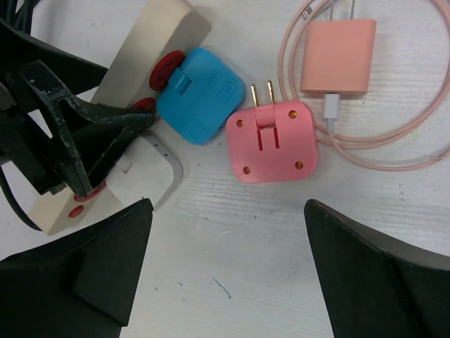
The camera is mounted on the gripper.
| the white plug @ [143, 172] lateral position vs fingertips (centimeters) | left by 7.7 |
| finger-to-strip @ [158, 42] gap (centimeters) | 12.6 |
| gripper lateral delta to the loose pink plug @ [273, 141] (centimeters) | right by 3.2 |
| the white plug @ [143, 172] camera distance (centimeters) | 24.8 |
| tool tip to the peach charger @ [337, 56] (centimeters) | 11.4 |
| forward reach from the fingertips to the loose pink plug @ [273, 141] (centimeters) | 6.4 |
